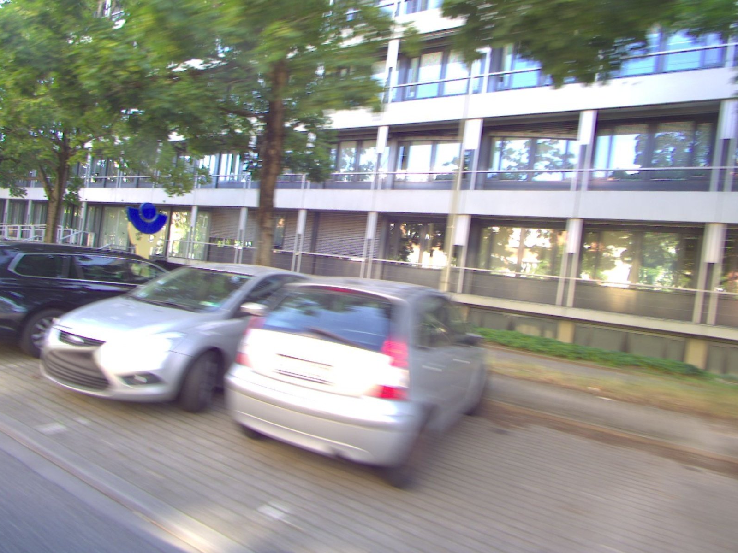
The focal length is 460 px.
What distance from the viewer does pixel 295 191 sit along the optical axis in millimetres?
23093

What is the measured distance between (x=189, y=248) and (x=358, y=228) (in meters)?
10.2

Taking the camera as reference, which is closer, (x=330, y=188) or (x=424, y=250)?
(x=424, y=250)

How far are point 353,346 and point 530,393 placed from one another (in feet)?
14.7

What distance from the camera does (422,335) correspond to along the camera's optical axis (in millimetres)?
3721

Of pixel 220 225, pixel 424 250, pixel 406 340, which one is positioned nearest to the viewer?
pixel 406 340

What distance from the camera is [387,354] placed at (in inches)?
130

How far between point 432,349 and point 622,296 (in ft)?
47.8

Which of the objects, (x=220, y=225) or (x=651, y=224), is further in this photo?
(x=220, y=225)

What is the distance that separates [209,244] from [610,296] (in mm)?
20075

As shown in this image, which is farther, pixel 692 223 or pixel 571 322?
pixel 571 322

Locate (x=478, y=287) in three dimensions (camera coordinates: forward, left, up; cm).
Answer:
(1821, -432, -42)

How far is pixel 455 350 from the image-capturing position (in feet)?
14.3

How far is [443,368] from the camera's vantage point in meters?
3.86

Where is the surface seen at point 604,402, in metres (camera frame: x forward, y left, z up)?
(6.83, -3.47, -1.79)

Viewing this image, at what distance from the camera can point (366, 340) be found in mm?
3375

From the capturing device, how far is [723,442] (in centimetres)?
544

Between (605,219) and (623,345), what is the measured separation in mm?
4181

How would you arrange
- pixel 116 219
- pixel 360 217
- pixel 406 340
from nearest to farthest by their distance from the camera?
pixel 406 340
pixel 360 217
pixel 116 219

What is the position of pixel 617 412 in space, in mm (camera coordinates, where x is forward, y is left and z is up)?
(6288, -3369, -1778)

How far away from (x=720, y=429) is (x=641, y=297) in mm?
10736

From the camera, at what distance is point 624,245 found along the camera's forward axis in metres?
16.2

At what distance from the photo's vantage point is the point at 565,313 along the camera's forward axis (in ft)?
50.8
